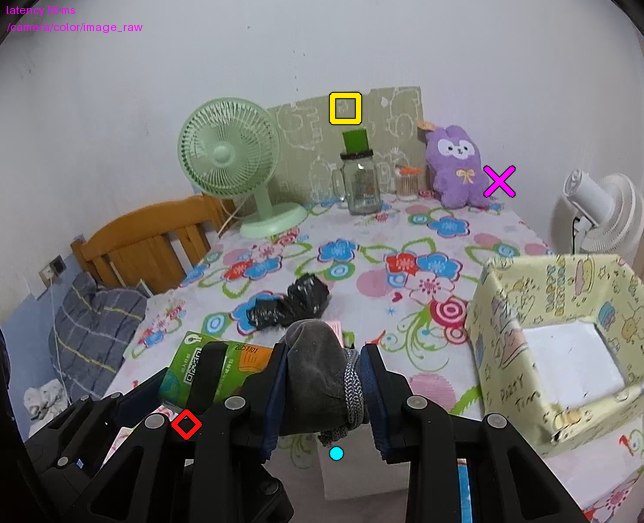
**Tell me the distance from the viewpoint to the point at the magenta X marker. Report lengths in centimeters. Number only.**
61

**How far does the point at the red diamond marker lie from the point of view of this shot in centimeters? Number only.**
6

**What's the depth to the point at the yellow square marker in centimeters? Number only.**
59

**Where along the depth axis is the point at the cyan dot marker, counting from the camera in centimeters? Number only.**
18

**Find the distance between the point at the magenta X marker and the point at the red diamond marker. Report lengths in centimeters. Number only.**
82

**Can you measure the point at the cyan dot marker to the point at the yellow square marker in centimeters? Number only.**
68

